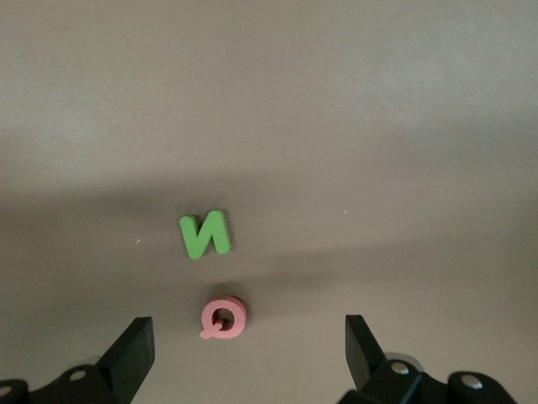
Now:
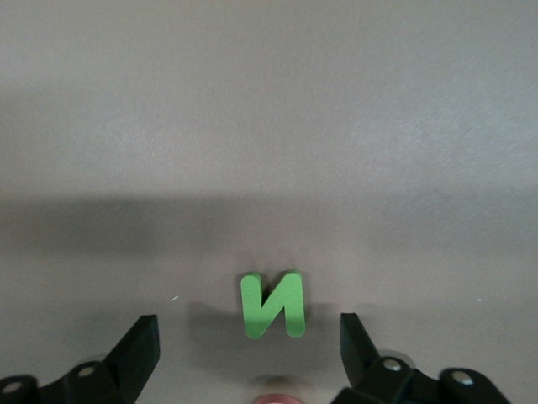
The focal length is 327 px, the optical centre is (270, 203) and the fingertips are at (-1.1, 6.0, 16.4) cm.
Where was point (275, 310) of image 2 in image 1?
[206, 238]
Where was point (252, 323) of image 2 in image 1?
[192, 249]
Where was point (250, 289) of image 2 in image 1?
[187, 226]
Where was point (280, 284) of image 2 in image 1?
[206, 219]
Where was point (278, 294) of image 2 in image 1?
[206, 226]
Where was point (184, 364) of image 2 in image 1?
[153, 284]
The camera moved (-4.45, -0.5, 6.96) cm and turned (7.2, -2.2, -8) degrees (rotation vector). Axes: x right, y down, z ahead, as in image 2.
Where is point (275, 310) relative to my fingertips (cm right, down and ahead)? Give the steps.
Same point in image 1: (206, 238)
Lens distortion: small
Without the rotation = (206, 238) rotated by (-7.2, 2.2, 8) degrees = (211, 271)
Shift in x = 211 − 275 = -64 px
Pixels from centre = 211 − 270 = -59 px
Depth = (focal length × move right − pixels from centre × move ahead) ÷ shift = (327 × (-4.45) − (-59) × 6.96) ÷ (-64) = (-1455.15 − (-410.64)) ÷ (-64) = -1044.51 ÷ (-64) = 16.3 cm
Right of the camera = (x − centre x) × depth ÷ focal length = (275 − 270) × 16.3 ÷ 327 = 0.2 cm
Down from the camera = (y − centre y) × depth ÷ focal length = (310 − 203) × 16.3 ÷ 327 = 5.3 cm
Offset = (right, down, depth) − fingertips = (0.2, 5.3, 16.3) − (-1.1, 6.0, 16.4) = (1.3, -0.7, -0.1) cm
Between the fingers? yes
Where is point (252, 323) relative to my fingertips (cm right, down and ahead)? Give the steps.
Same point in image 1: (192, 249)
Lens distortion: small
Without the rotation = (192, 249) rotated by (-7.2, 2.2, 8) degrees = (195, 280)
Shift in x = 195 − 252 = -57 px
Pixels from centre = 195 − 270 = -75 px
Depth = (focal length × move right − pixels from centre × move ahead) ÷ shift = (327 × (-4.45) − (-75) × 6.96) ÷ (-57) = (-1455.15 − (-522)) ÷ (-57) = -933.15 ÷ (-57) = 16.4 cm
Right of the camera = (x − centre x) × depth ÷ focal length = (252 − 270) × 16.4 ÷ 327 = -0.9 cm
Down from the camera = (y − centre y) × depth ÷ focal length = (323 − 203) × 16.4 ÷ 327 = 6.0 cm
Offset = (right, down, depth) − fingertips = (-0.9, 6.0, 16.4) − (-1.1, 6.0, 16.4) = (0.2, 0.0, 0.0) cm
Between the fingers? yes
